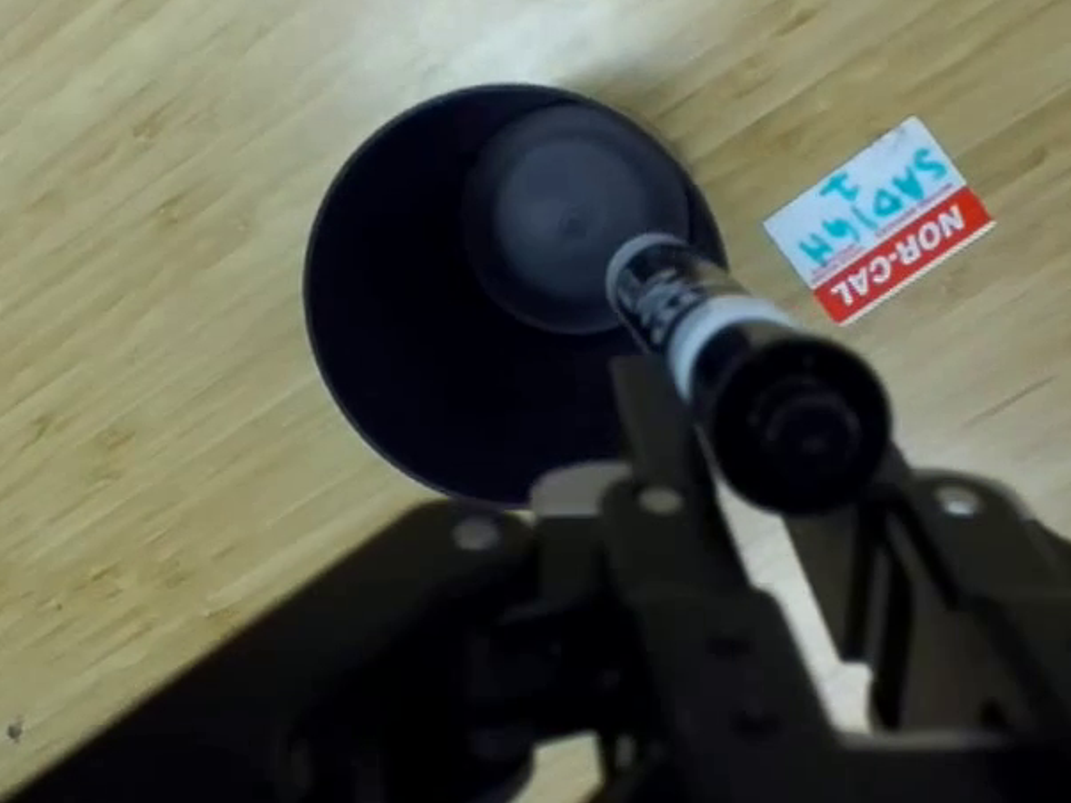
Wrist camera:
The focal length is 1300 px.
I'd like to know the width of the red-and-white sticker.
Around 51 millimeters
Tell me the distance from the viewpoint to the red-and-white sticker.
Around 365 millimeters
